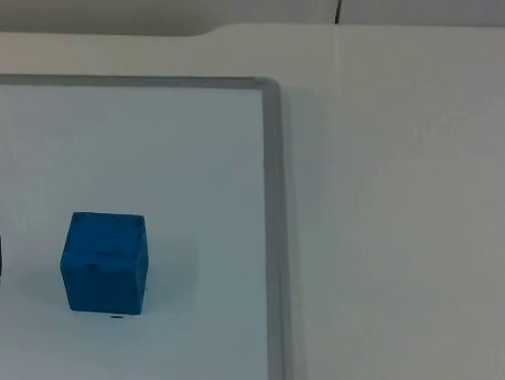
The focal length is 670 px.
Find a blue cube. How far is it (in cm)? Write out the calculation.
Location: (105, 254)
Edge pixels: (101, 311), (107, 213)
Apparent span = √((107 - 101)² + (311 - 213)²) = 98 px
Actual span ≈ 6.7 cm
Distance from the camera = focal length × actual span / apparent span = 670 × 6.7 / 98 = 45.8 cm
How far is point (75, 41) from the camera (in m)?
0.70
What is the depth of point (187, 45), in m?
0.68
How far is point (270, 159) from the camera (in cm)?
55.8
